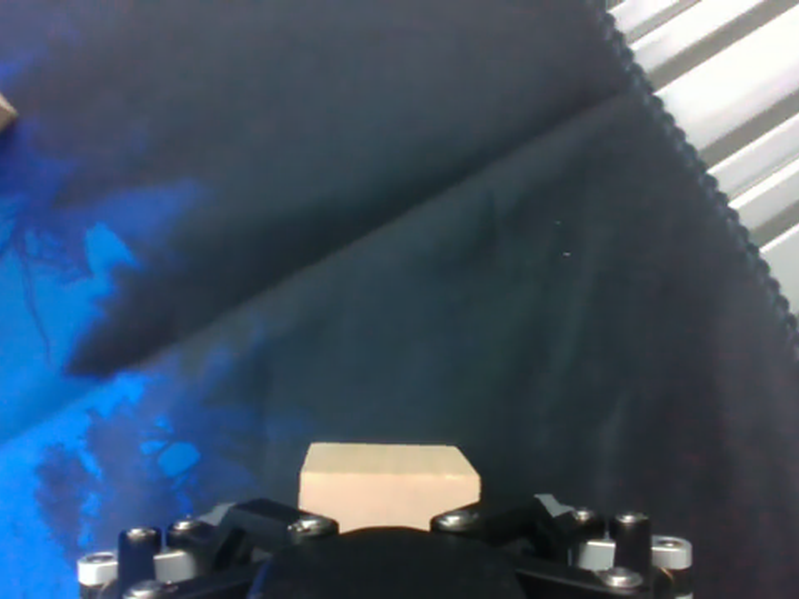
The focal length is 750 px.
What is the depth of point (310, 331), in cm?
30.7
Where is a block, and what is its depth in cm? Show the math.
Position in the image: (372, 485)
Edges: (300, 487), (480, 487)
Span in the image = 480 - 300 = 180 px
True span ≈ 5.9 cm
Distance = focal length × true span / span in the image = 750 × 5.9 / 180 = 24.6 cm
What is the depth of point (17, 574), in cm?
29.5
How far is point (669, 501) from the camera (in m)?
0.312
